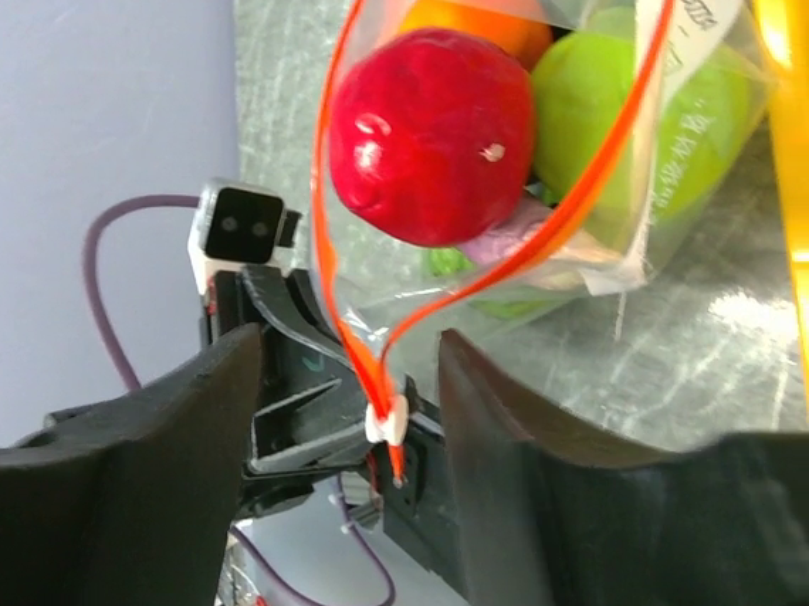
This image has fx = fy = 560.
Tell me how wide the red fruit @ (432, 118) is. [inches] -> 2.6 in
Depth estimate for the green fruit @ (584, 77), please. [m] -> 0.182 m
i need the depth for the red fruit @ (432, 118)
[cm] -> 16.8 cm
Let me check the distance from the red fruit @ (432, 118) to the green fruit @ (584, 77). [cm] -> 5.6 cm
